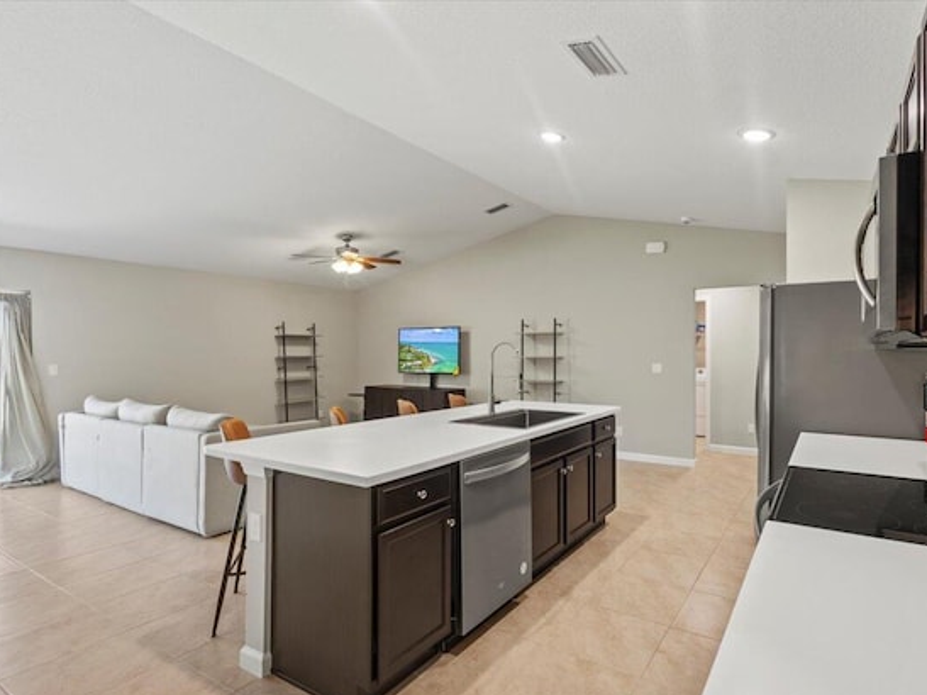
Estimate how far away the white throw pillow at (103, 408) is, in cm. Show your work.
Edge pixels: (83, 403), (118, 411)
Real size ≈ 34.3 cm
Size in the image = sqrt((118 - 83)^2 + (411 - 403)^2) = 36 px
Focal length ≈ 530 px
Depth = focal length * real size / size in the image = 530 * 34.3 / 36 = 505.0 cm
